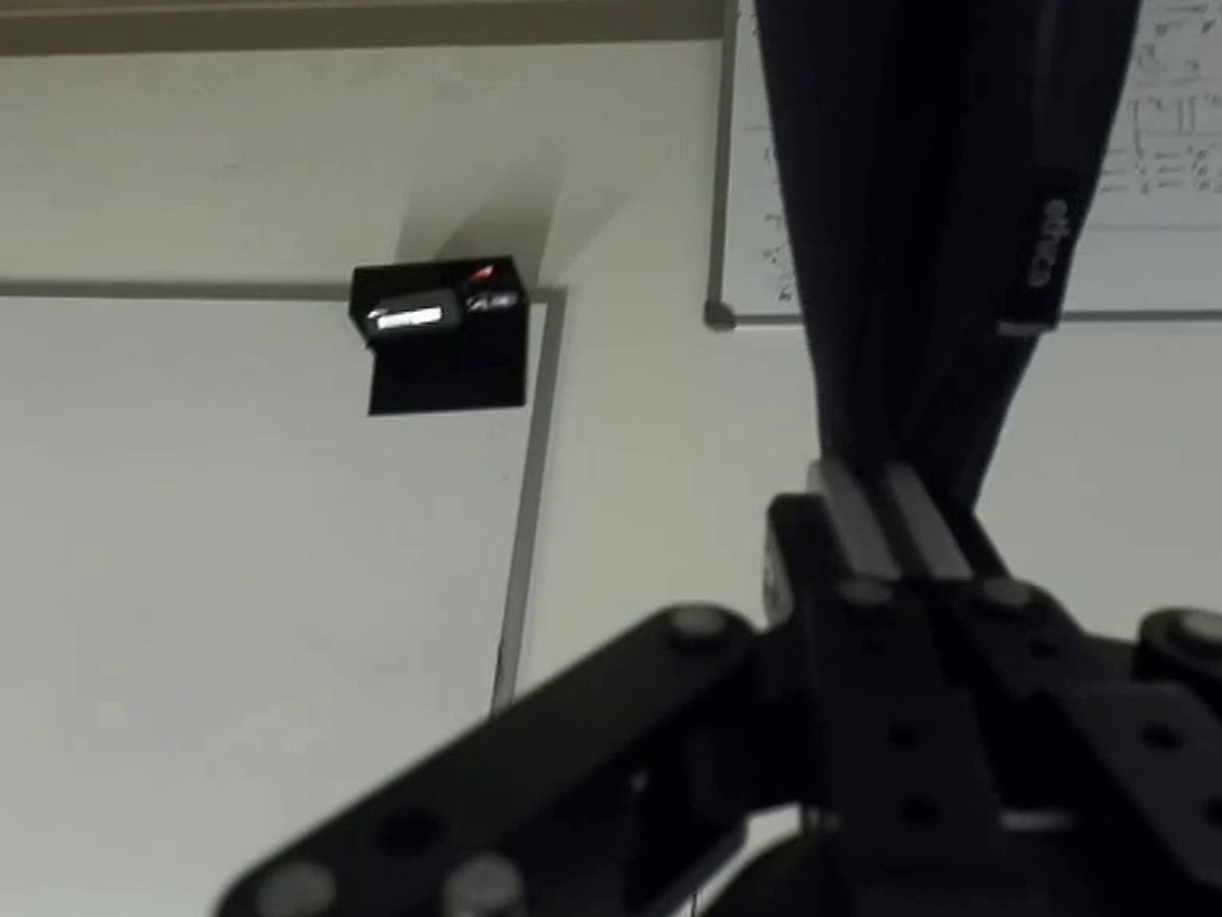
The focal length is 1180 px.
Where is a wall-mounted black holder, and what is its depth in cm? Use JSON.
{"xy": [448, 336], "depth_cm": 144.3}
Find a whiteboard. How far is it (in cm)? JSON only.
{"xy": [15, 631], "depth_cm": 140.3}
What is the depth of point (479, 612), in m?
1.306
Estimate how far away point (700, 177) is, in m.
1.575
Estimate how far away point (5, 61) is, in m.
1.955
